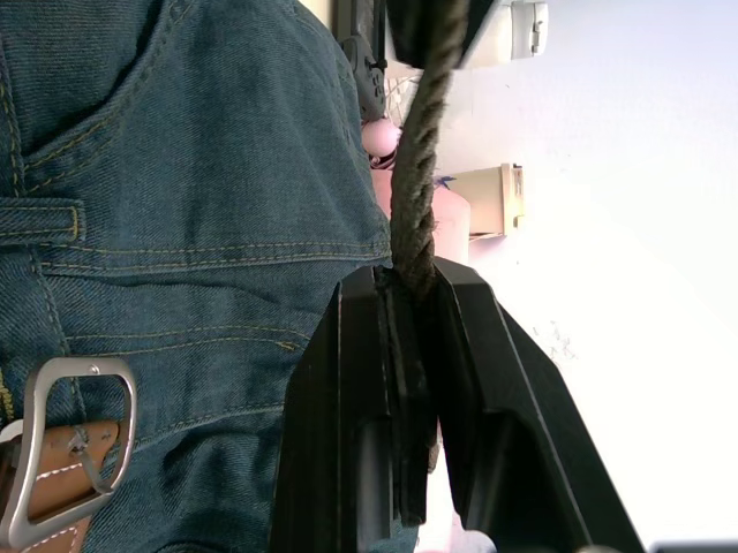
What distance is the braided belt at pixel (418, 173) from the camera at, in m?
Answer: 0.073 metres
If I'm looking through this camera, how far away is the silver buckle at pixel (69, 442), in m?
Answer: 0.114 metres
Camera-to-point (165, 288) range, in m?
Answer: 0.153 metres
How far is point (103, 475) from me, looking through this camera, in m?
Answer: 0.126 metres
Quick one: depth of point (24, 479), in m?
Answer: 0.101 metres
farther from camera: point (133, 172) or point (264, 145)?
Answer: Point (264, 145)
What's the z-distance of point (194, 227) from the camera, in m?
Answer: 0.166 metres
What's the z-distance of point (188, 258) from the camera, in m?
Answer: 0.161 metres
